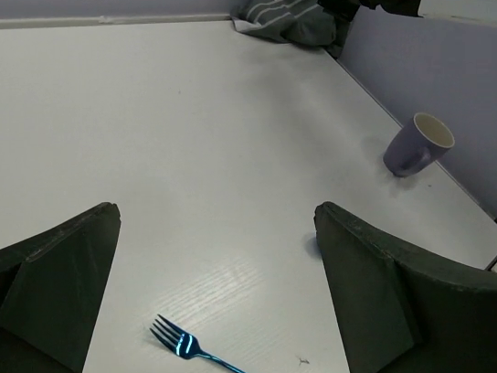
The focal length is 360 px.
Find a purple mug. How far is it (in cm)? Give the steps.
Position in the image: (424, 139)
Edge pixels: (391, 172), (441, 123)
Size in pixels = sqrt((441 - 391)^2 + (172 - 123)^2) = 70 px
Physical size ≈ 12.4 cm
Distance = focal length * physical size / size in pixels = 360 * 12.4 / 70 = 63.8 cm
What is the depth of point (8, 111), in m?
0.460
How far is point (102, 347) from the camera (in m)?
0.341
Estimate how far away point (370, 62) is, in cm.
86.4
